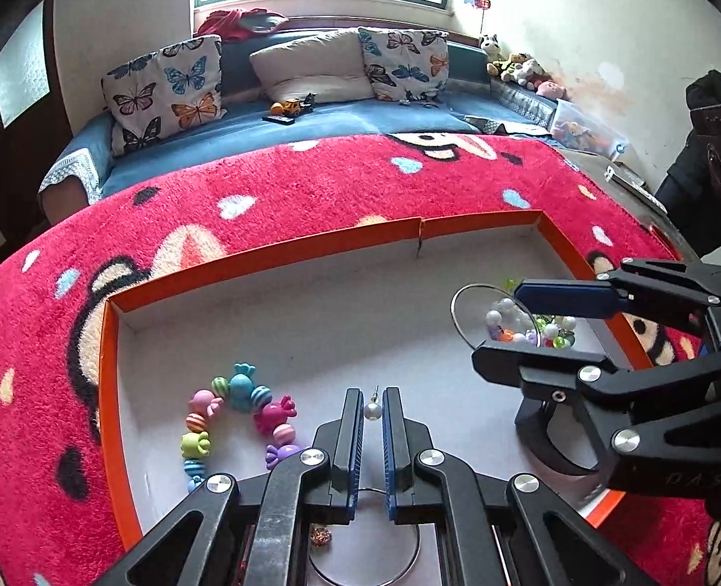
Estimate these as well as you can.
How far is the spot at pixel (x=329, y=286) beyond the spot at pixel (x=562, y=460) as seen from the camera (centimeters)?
6.5 cm
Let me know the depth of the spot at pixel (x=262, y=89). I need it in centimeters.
125.0 cm
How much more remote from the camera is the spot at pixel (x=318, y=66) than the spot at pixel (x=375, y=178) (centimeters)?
96.7 cm
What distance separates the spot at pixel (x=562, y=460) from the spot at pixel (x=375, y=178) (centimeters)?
24.7 cm
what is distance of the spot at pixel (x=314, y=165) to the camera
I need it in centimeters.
26.2 cm
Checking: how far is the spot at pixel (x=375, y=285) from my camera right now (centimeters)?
17.7 cm
